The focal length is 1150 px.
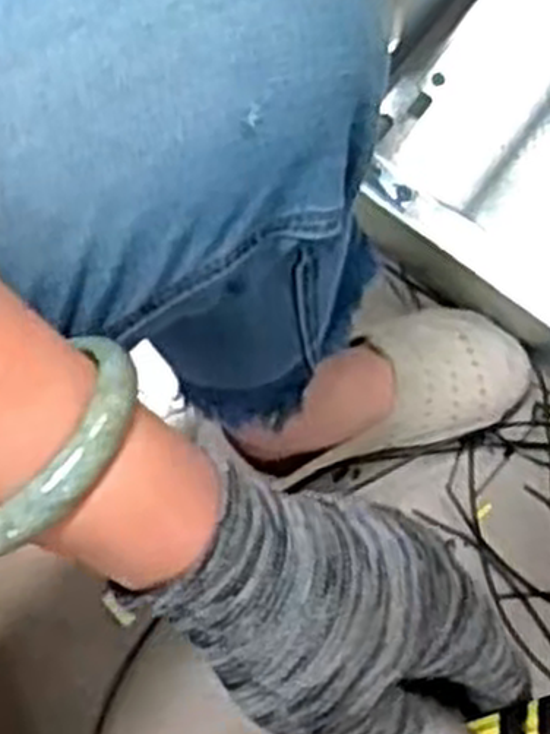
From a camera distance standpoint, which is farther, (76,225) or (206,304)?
(206,304)

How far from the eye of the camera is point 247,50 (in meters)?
0.343

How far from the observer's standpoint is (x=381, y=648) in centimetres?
34.2

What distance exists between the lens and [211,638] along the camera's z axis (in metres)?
0.337

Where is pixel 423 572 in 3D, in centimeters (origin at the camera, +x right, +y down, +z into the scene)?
(4.5, 6.1, 35.6)

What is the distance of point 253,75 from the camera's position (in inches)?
13.51

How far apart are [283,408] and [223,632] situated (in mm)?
276

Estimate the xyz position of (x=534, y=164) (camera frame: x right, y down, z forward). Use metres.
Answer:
(0.185, -0.144, 0.799)

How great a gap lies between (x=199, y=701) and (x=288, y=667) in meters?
0.425

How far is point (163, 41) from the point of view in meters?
0.339

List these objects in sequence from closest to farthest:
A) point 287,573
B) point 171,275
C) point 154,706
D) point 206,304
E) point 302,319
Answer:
1. point 287,573
2. point 171,275
3. point 206,304
4. point 302,319
5. point 154,706

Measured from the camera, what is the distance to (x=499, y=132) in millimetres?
859

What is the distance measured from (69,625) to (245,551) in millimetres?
453

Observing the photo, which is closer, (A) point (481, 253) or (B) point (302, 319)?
(B) point (302, 319)

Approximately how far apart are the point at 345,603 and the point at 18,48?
0.192 metres

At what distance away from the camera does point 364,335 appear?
0.763 m

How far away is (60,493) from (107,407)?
0.086ft

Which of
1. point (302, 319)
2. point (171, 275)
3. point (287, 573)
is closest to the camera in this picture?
point (287, 573)

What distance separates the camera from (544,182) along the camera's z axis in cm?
79.5

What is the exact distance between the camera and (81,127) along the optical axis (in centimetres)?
34.0

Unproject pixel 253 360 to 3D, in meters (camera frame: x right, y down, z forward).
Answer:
(-0.010, -0.004, 0.529)

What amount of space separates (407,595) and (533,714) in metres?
0.063

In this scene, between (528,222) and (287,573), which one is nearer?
(287,573)
